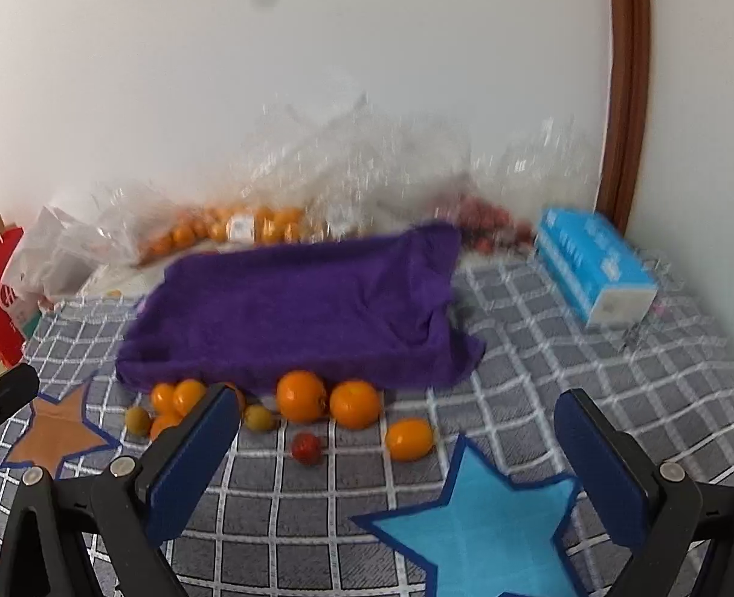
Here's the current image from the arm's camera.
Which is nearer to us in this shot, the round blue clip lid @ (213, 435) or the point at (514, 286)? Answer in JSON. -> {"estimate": null}
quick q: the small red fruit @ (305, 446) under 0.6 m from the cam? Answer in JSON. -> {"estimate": true}
